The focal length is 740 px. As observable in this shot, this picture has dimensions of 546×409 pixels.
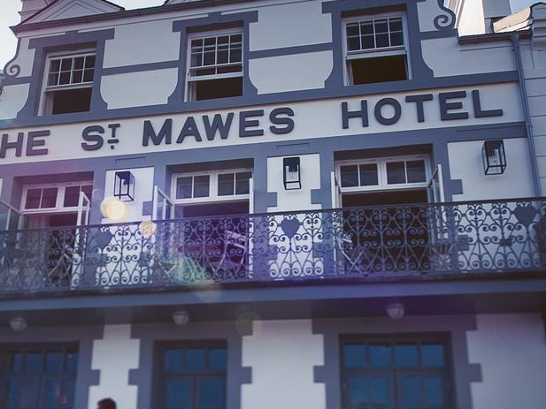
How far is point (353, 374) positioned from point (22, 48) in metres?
8.19

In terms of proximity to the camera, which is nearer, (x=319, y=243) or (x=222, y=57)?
(x=319, y=243)

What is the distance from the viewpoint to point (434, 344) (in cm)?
1022

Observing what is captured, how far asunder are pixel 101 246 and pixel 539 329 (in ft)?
19.5

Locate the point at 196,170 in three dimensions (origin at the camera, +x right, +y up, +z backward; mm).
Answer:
(-1236, 540, -11776)

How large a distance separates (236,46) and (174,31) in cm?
112

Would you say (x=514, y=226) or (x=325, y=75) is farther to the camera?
(x=325, y=75)

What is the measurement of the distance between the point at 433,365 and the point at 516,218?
223 centimetres

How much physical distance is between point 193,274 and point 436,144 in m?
4.06

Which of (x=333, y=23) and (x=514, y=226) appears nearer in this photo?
(x=514, y=226)

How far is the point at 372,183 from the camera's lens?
11300 millimetres

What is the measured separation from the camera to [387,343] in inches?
404

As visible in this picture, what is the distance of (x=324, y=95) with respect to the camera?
1156cm

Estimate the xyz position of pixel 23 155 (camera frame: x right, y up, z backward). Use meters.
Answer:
(-4.19, 0.83, -12.12)

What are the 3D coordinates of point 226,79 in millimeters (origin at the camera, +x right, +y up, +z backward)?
(-788, 2136, -12530)

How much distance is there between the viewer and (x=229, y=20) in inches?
493

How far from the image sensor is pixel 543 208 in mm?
9858

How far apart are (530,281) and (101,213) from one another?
20.4ft

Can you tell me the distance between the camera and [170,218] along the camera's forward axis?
1084 centimetres

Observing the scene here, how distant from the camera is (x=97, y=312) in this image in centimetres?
1016

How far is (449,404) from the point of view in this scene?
9.83m
